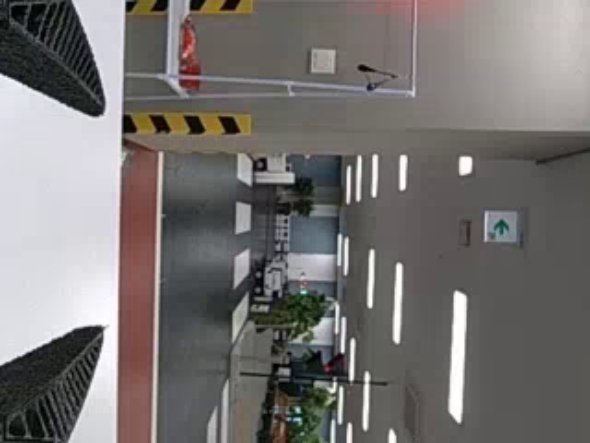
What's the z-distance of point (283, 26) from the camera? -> approx. 2.07 m
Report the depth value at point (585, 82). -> approx. 2.04 m
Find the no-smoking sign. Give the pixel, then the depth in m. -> I can't tell, because I don't see any no-smoking sign.
